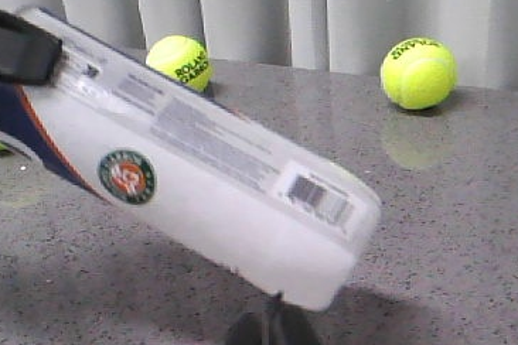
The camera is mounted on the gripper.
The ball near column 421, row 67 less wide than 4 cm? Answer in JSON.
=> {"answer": false}
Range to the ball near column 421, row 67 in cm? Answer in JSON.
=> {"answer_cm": 63.8}
